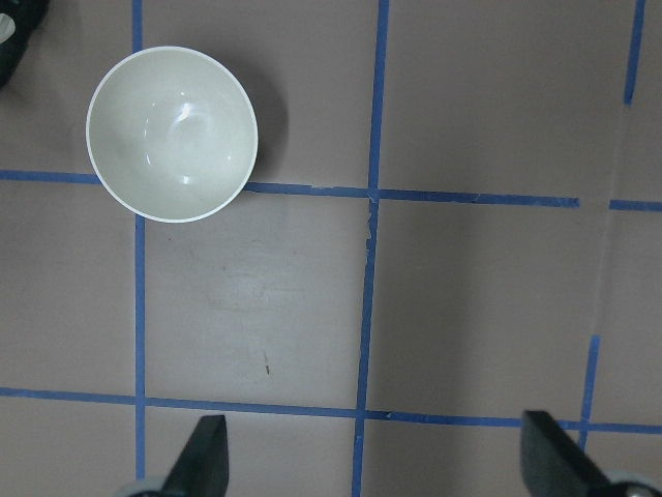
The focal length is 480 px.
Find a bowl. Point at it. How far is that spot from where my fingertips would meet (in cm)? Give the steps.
Where the fingertips would meet: at (371, 422), depth: about 16.0 cm
Bowl: at (171, 128), depth: about 48.0 cm
Forward = object depth - fingertip depth = 48.0 - 16.0 = 32.0 cm
Right of the fingertips: about -17.5 cm
Down from the fingertips: about -17.9 cm
Straight-line distance = sqrt(forward^2 + right^2 + down^2) = sqrt(32.0^2 + (-17.5)^2 + (-17.9)^2) = 40.6 cm
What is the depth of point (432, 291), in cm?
49.8
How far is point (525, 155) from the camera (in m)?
0.475
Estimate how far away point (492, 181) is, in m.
0.480
